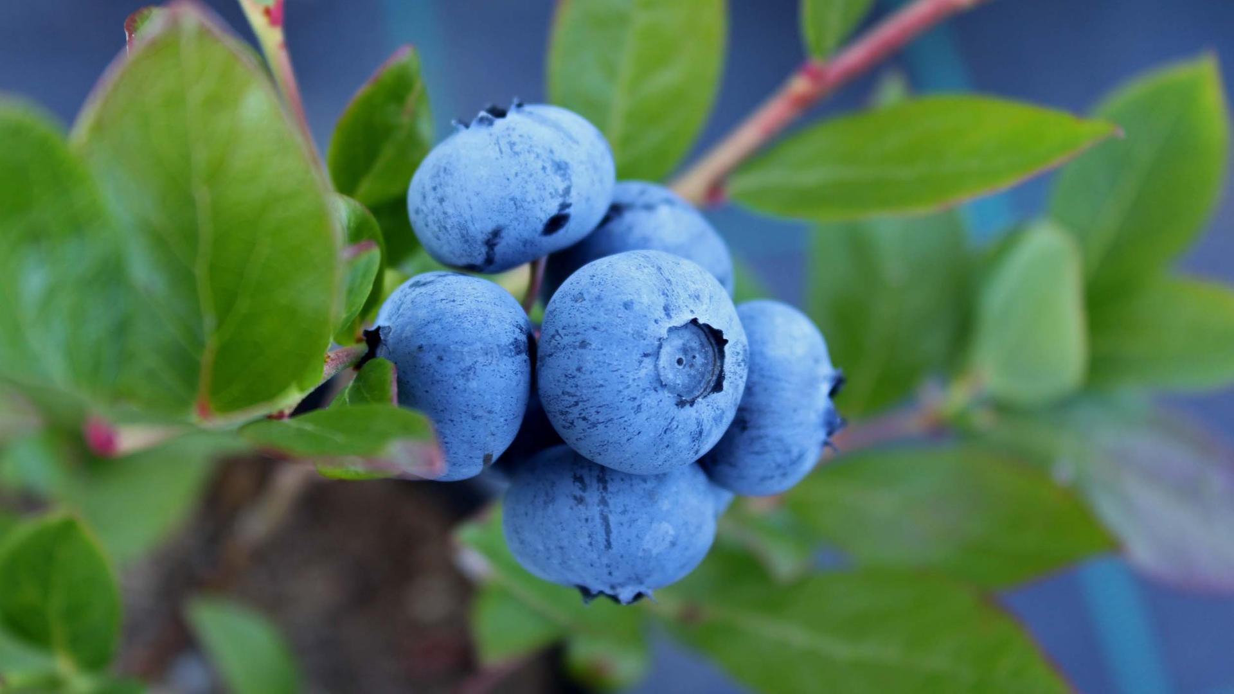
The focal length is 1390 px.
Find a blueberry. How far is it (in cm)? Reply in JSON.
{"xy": [641, 362], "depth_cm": 8.9}
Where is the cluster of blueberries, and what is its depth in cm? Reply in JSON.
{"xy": [596, 355], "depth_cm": 8.9}
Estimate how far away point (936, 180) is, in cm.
12.9
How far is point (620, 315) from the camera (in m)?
0.09
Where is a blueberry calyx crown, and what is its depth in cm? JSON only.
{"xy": [693, 361], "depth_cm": 9.0}
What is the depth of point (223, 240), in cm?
8.6
